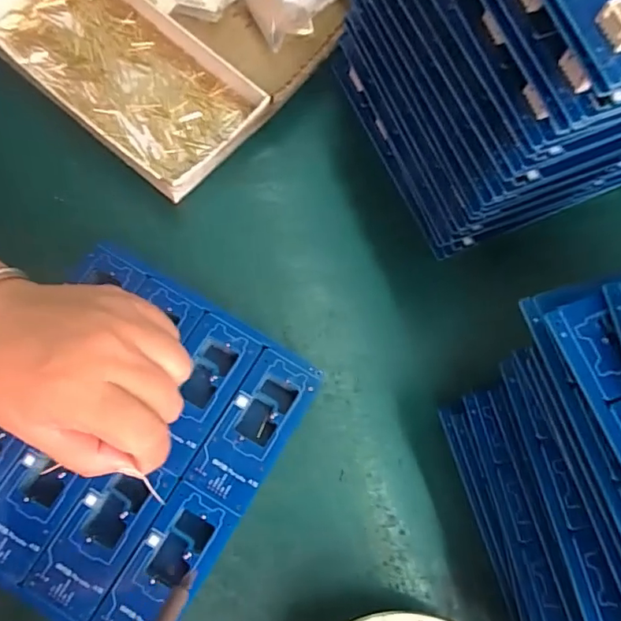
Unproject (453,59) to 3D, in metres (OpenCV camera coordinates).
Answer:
(0.068, -0.120, 0.284)

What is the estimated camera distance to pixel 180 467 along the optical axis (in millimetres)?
271

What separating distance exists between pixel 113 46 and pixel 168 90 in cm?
5.1

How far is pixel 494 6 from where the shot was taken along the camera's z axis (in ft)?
0.832

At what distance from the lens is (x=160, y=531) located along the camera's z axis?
0.844 feet

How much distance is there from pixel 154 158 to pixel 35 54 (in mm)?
113

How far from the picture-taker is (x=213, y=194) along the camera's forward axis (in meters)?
0.357

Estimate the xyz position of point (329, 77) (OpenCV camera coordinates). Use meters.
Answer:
(0.010, -0.163, 0.403)

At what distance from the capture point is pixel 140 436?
8.30 inches

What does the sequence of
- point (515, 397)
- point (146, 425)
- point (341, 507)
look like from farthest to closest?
point (341, 507)
point (515, 397)
point (146, 425)

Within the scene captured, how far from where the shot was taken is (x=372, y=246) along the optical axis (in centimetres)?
35.5

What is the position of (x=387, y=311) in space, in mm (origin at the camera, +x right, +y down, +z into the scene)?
(48, 4, 344)

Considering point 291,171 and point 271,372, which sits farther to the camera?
point 291,171

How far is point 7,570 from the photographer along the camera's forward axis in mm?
239

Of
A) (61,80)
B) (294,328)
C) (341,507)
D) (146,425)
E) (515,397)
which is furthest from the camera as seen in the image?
(61,80)

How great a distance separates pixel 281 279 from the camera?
0.340 m

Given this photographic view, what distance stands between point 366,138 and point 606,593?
305 mm

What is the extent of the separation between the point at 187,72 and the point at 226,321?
0.190 m

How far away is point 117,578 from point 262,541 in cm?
8.2

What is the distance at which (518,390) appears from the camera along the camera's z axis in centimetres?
24.6

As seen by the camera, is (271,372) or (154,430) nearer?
(154,430)

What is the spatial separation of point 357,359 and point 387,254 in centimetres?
7.5

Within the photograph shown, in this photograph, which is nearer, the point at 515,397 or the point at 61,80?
the point at 515,397
